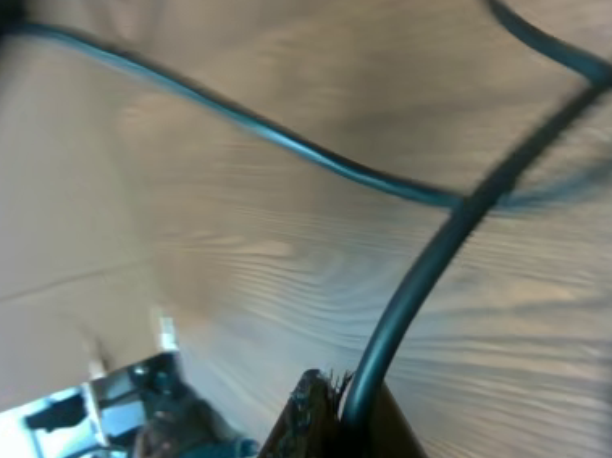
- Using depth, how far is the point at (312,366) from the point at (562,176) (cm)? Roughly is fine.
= 30
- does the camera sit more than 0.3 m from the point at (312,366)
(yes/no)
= Yes.
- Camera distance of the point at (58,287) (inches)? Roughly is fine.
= 30
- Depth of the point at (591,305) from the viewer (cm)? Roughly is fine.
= 21
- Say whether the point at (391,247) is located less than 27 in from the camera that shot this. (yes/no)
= Yes.
